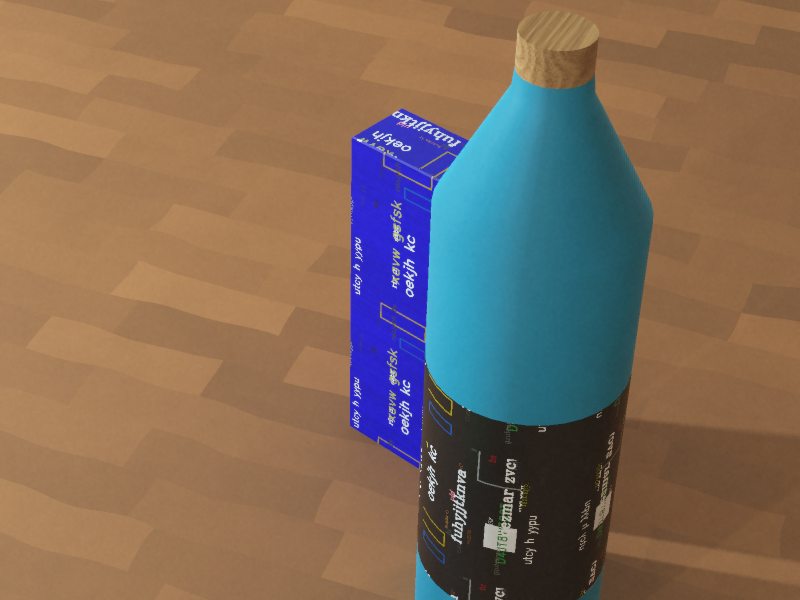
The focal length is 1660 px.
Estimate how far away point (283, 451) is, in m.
0.880
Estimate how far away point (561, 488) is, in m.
0.695
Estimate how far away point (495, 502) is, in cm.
70.0
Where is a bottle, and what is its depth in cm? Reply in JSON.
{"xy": [530, 334], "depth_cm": 64.1}
